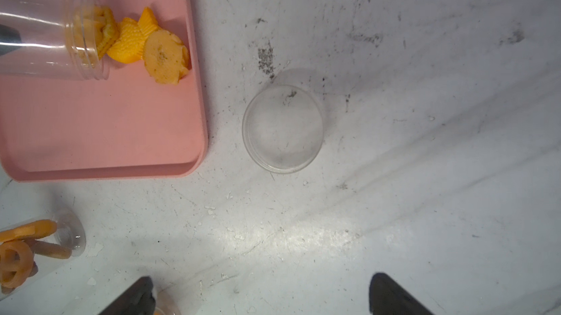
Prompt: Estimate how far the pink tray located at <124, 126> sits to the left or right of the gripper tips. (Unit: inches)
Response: Left by 5.7 inches

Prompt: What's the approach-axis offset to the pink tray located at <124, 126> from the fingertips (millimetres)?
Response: 161 millimetres

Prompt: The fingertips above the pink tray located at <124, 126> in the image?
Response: No

